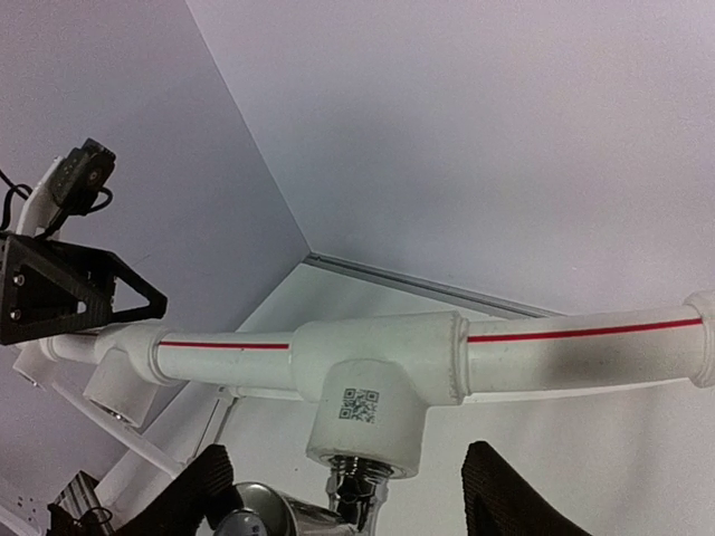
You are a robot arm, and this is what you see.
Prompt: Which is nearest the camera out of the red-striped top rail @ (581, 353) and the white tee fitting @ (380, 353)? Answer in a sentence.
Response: I'd say the red-striped top rail.

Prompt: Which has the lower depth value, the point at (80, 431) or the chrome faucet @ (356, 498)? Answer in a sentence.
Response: The chrome faucet @ (356, 498) is closest.

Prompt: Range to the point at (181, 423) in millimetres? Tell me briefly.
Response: Roughly 651 mm from the viewpoint.

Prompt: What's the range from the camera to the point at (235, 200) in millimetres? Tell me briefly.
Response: 761 mm or so.

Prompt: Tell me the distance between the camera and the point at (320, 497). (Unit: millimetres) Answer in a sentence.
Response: Its depth is about 466 mm.

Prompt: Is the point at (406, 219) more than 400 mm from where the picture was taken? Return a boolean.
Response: true

